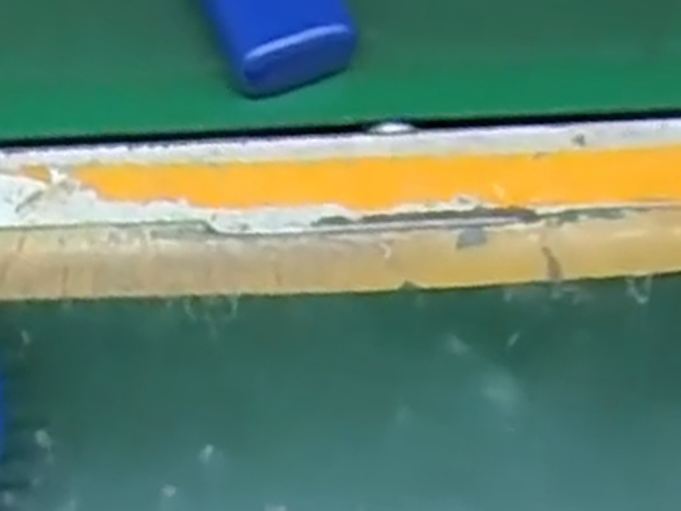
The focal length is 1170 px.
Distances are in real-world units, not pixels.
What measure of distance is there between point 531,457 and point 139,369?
12.1 centimetres

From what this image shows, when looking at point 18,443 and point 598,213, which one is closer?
point 18,443

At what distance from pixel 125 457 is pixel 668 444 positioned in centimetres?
16.3

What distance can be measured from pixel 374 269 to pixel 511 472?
0.255ft

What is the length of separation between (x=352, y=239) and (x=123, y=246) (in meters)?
0.07

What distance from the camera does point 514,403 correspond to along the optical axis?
0.36m

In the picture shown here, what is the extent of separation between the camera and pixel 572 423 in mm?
362

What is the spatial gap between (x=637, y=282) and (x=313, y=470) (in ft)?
0.41

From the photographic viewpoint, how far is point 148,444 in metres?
0.35

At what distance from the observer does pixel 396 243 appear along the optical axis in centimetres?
38.5

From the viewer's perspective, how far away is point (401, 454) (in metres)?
0.35

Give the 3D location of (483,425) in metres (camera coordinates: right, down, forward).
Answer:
(0.043, 0.051, 0.360)

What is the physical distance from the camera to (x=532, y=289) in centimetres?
38.7

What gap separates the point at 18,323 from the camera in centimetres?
35.9

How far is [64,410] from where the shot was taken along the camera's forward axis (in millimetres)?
348

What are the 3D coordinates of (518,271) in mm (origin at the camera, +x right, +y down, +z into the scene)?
(57, 5, 388)

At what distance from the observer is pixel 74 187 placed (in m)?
0.39

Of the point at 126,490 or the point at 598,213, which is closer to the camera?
the point at 126,490

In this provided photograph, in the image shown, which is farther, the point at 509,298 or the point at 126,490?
the point at 509,298

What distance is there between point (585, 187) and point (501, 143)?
3.1 cm

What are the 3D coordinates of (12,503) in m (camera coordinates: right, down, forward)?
(-0.096, 0.073, 0.333)
